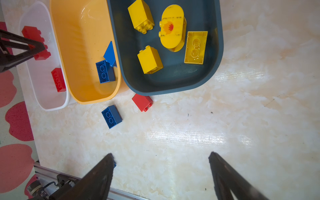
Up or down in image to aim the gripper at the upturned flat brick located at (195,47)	Up.
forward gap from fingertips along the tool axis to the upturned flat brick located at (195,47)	14.0 centimetres.
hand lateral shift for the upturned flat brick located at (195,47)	5.9 centimetres to the right.
